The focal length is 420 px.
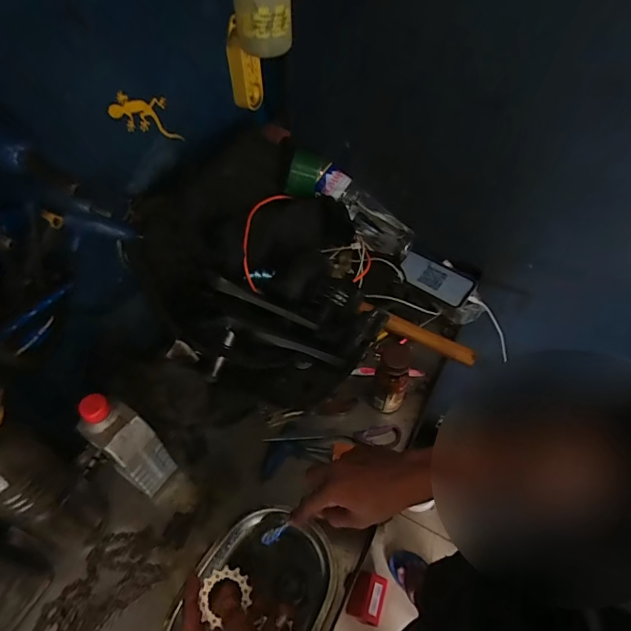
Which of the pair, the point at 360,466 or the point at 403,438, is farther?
the point at 403,438

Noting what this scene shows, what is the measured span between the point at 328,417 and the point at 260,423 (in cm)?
10.5

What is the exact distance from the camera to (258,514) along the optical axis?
546 millimetres

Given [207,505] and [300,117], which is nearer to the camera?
[207,505]

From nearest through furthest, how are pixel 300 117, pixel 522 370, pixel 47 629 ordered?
pixel 47 629
pixel 300 117
pixel 522 370

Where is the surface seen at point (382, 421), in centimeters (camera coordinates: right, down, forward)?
(10.3, 16.4, 64.9)

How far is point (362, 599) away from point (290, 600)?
2.614 feet

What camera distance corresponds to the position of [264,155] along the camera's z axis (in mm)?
687

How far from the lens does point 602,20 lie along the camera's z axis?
0.39 meters

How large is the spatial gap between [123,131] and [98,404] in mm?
324

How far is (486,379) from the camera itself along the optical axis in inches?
34.11

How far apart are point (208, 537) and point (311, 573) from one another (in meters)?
0.14

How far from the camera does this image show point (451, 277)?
30.57 inches

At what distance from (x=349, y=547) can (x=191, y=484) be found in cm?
23.3

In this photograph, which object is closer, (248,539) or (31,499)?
(31,499)

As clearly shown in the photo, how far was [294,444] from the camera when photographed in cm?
61.6

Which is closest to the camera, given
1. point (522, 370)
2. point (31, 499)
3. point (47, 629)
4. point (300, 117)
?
point (31, 499)

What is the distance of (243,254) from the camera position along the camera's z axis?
0.67m

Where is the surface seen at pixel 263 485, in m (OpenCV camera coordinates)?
(-0.072, 0.236, 0.582)

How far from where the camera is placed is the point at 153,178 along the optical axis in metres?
0.56

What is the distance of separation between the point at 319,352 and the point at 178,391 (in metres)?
0.22

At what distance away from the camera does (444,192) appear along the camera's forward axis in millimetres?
739

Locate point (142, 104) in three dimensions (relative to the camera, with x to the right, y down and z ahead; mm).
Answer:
(-212, -258, 514)
